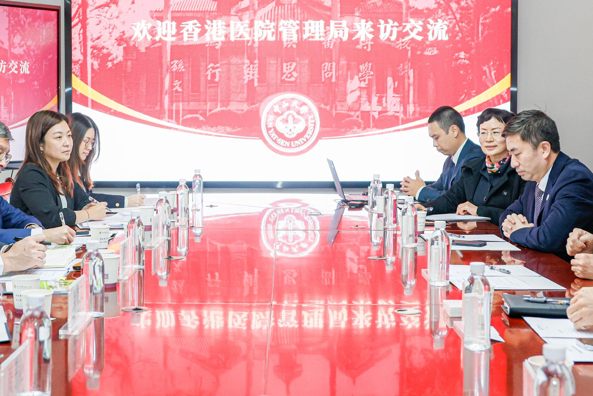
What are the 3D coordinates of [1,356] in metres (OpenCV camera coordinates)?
(-0.65, 0.35, 1.90)

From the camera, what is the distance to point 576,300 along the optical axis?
217 cm

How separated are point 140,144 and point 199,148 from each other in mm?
479

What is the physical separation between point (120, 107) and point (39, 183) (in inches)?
104

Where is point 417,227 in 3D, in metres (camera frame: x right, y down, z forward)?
(0.49, 0.12, 3.55)

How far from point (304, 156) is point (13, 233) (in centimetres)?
356

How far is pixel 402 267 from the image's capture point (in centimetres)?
306

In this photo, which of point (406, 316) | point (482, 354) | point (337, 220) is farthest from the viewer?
point (337, 220)

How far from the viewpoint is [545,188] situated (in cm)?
404

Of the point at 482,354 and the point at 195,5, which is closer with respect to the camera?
the point at 482,354

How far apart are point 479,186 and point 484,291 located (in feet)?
10.9

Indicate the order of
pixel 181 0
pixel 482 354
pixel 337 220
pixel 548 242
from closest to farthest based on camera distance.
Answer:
pixel 482 354, pixel 548 242, pixel 337 220, pixel 181 0

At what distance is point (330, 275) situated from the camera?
2.96 meters

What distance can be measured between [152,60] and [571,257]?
424 cm

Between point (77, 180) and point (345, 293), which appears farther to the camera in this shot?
point (77, 180)

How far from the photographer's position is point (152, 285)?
2.79 metres

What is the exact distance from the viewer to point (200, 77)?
271 inches

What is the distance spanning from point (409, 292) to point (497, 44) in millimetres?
4651

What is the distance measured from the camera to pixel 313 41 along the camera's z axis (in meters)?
6.86

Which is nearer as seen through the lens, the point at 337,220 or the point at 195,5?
the point at 337,220

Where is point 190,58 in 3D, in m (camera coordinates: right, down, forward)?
(-0.85, -1.12, 6.86)

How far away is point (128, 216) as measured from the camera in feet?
12.8

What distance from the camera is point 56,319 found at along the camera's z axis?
87.4 inches
